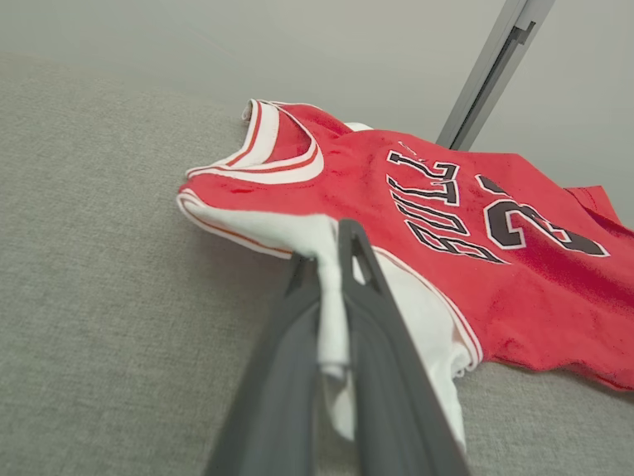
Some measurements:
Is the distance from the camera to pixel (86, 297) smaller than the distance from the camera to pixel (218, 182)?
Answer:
yes
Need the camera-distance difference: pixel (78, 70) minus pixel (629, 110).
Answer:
-0.272 meters
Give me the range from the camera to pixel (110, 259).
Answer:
0.203 meters
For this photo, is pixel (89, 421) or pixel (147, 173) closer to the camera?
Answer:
pixel (89, 421)
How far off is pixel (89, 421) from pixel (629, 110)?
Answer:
0.849 meters
